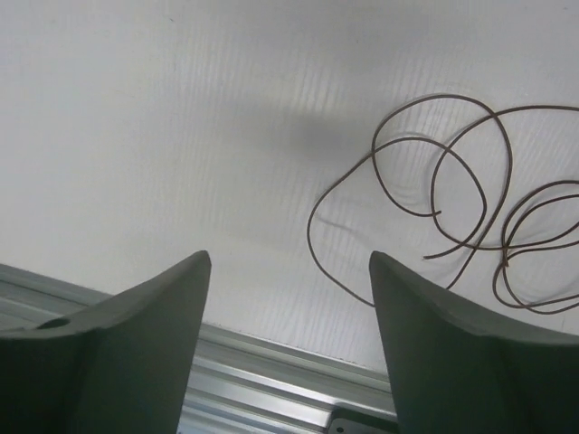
- Nearer to camera: the surface at x=27, y=230, or the surface at x=351, y=198? Tell me briefly.
- Looks like the surface at x=351, y=198.
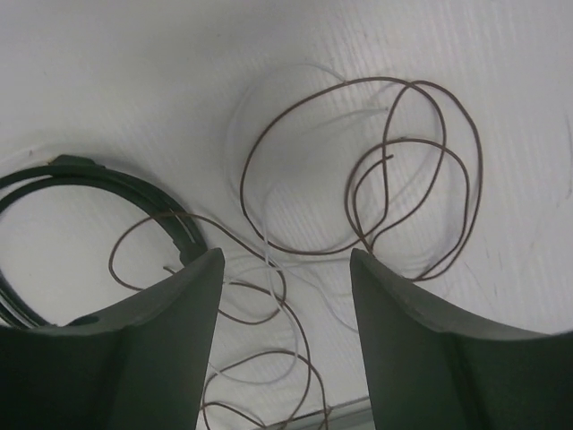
- Nearer to camera: the surface at x=205, y=27, or the surface at x=449, y=180? Tell me briefly.
- Looks like the surface at x=205, y=27.
